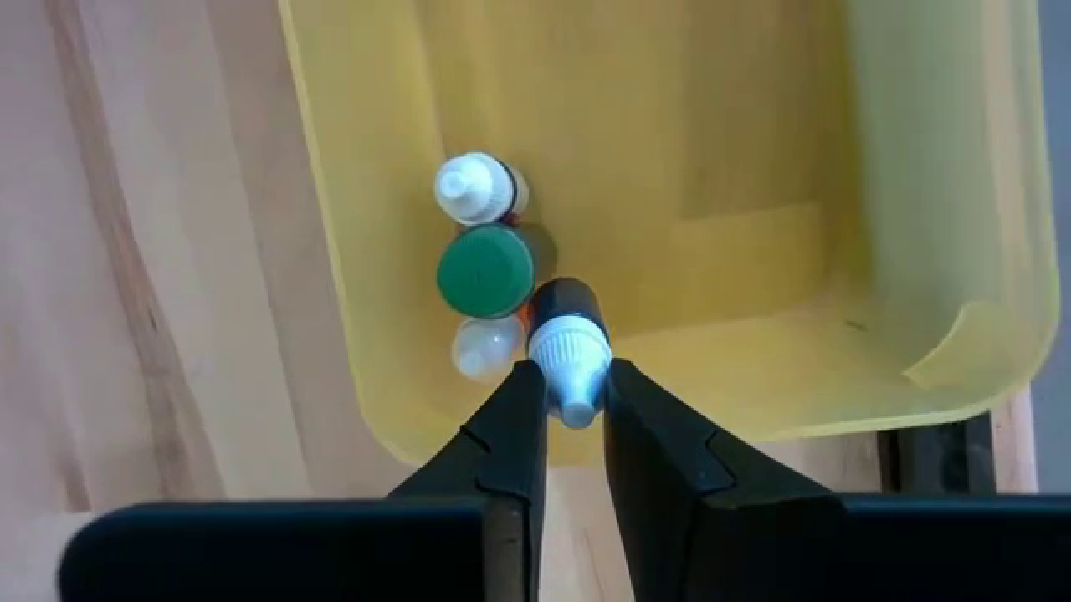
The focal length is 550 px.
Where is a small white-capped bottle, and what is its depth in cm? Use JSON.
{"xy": [566, 355], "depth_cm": 10.4}
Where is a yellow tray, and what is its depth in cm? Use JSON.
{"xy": [735, 218], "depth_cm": 16.0}
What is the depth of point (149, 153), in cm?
18.1
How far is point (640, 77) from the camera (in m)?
0.159
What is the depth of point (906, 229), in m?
0.130
